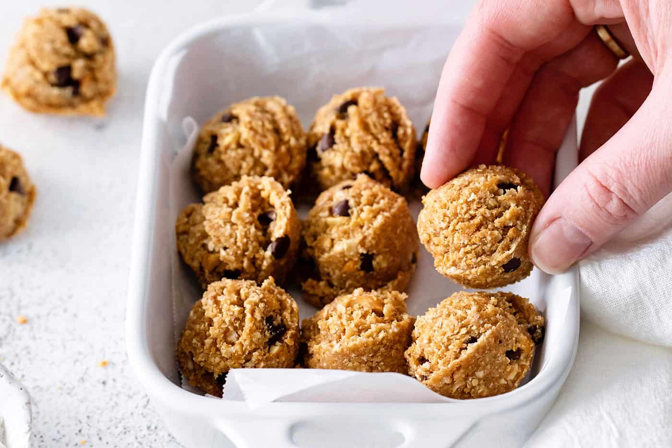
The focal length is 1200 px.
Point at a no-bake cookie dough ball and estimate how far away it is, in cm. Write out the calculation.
Location: (470, 347)
Edge pixels: (409, 347), (533, 347)
Apparent span = 533 - 409 = 124 px
Physical span ≈ 3.8 cm
Depth = focal length × physical span / apparent span = 1200 × 3.8 / 124 = 36.8 cm
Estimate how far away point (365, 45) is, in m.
0.477
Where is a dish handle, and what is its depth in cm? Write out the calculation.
Location: (285, 432)
Edge pixels: (219, 429), (473, 426)
Apparent span = √((473 - 219)² + (429 - 426)²) = 254 px
Physical span ≈ 7.5 cm
Depth = focal length × physical span / apparent span = 1200 × 7.5 / 254 = 35.4 cm
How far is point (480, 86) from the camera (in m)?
0.428
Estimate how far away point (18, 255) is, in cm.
47.1
